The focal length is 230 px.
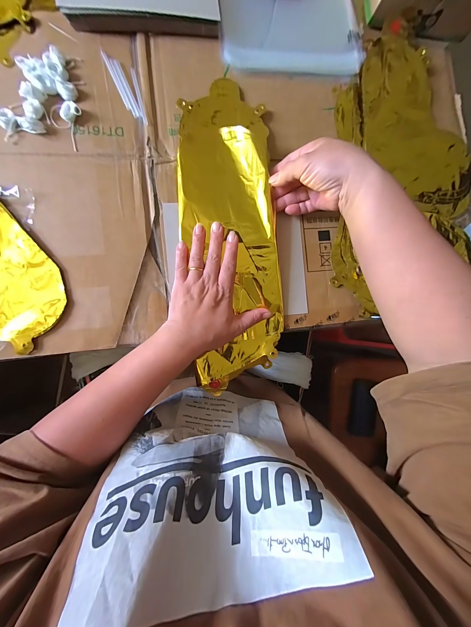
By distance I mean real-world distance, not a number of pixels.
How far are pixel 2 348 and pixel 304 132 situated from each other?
501 mm

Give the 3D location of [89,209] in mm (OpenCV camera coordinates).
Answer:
(-187, -134, 296)

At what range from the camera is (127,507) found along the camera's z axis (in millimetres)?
173

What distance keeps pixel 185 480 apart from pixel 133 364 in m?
0.126

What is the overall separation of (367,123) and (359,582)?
525 mm

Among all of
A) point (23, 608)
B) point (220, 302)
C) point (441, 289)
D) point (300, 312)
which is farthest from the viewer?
point (300, 312)

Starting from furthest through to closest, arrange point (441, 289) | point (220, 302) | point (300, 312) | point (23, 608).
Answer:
point (300, 312)
point (220, 302)
point (441, 289)
point (23, 608)

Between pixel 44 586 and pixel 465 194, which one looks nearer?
pixel 44 586

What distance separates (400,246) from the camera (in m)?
0.213

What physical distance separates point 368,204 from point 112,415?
1.093 feet

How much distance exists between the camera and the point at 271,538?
0.173 meters

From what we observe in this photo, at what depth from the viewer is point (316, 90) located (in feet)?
1.169

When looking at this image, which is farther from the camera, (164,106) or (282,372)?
(282,372)

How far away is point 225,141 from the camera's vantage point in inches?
12.24

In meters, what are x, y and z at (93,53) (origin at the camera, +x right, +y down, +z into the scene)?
(-0.192, -0.351, 0.311)

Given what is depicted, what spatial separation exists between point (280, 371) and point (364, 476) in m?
0.310

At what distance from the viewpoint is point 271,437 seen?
0.315m

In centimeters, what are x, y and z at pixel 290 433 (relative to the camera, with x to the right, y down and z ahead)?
(7.6, 16.4, 31.4)

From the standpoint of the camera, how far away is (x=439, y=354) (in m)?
0.201

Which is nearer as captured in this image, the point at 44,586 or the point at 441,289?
the point at 44,586

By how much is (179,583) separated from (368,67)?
2.108 ft

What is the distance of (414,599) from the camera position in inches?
5.24

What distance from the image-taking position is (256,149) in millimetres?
306
